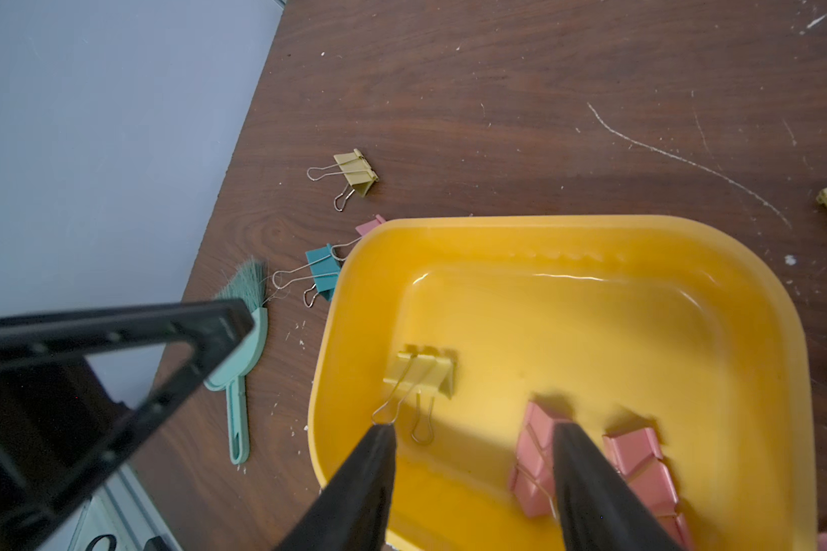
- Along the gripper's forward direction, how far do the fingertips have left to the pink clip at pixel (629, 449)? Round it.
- approx. 0.05 m
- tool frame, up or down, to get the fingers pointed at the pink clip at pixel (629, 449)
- down
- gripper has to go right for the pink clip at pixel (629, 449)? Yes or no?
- yes
